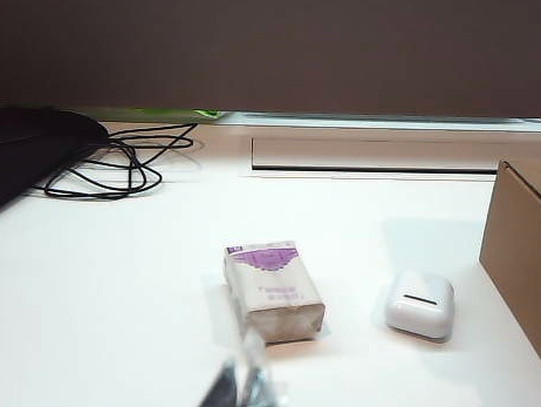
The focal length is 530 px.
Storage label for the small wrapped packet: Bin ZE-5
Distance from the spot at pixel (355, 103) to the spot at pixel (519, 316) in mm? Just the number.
362
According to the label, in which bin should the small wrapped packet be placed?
Bin ZE-5
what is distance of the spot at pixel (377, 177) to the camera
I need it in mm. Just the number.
575
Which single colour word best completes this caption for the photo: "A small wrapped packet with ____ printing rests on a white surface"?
Purple
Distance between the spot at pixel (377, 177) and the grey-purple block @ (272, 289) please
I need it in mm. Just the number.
264
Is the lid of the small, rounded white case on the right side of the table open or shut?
The lid of the white case is shut.
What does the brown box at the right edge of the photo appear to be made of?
Cardboard
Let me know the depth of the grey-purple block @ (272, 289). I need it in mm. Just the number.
353
